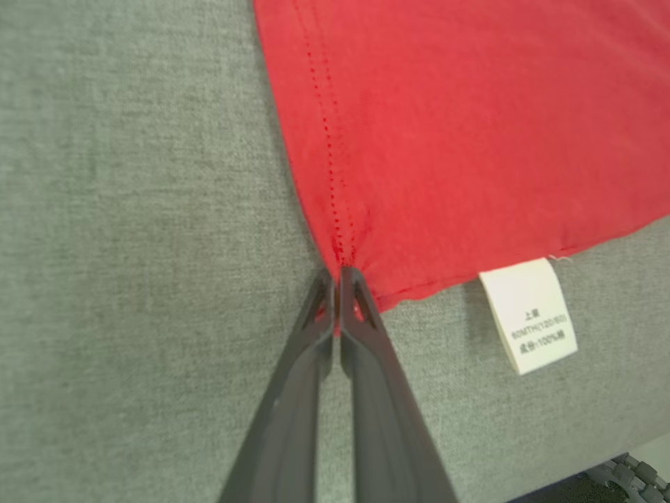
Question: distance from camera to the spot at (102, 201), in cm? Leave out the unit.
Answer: 7.8

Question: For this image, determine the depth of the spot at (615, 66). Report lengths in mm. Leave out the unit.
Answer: 131

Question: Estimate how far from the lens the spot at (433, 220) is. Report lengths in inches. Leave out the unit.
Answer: 4.1

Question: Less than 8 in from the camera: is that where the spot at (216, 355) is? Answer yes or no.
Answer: Yes.

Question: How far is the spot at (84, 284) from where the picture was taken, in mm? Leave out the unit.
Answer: 78

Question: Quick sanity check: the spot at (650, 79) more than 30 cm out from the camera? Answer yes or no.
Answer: No.

